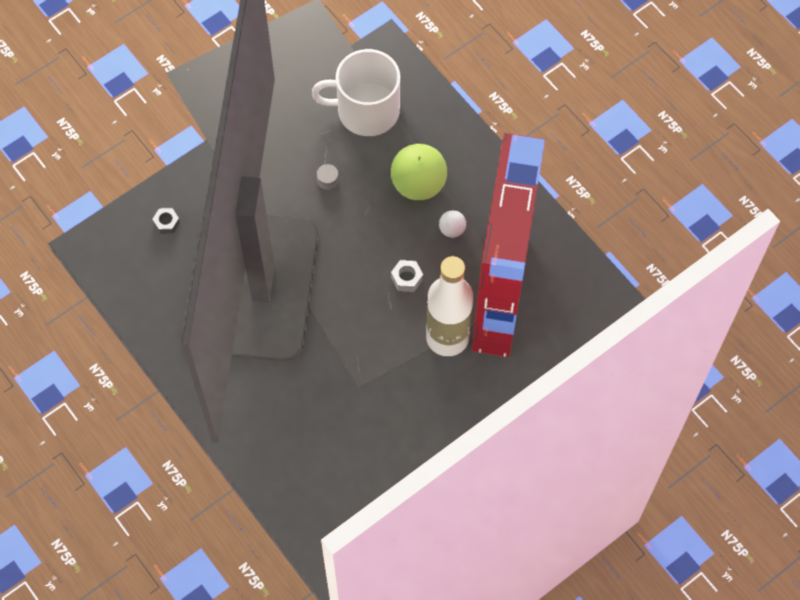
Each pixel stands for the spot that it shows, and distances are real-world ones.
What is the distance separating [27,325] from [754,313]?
4.571 ft

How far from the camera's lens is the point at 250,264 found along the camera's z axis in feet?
7.390

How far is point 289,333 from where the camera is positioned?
234.6 centimetres

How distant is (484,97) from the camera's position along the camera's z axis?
11.225ft

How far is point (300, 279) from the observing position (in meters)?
2.379

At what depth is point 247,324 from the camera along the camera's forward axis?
7.713 ft

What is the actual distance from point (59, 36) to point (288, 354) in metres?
1.412

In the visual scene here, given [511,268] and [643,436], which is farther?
[643,436]

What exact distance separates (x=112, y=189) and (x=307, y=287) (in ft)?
3.530

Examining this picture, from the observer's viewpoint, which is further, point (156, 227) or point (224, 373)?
point (156, 227)

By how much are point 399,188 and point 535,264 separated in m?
0.222

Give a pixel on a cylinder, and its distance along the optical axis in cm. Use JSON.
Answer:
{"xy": [327, 177], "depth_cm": 243.1}

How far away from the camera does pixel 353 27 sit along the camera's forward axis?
3.488 meters

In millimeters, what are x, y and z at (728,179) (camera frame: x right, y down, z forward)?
(653, -240, 3347)

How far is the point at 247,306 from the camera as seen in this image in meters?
2.362

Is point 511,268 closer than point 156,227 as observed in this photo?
Yes

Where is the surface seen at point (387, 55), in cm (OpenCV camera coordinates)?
(-1.8, -35.3, 243.1)

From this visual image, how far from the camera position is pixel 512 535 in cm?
236.3

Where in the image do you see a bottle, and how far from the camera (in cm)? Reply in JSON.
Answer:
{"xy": [449, 310], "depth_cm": 220.7}
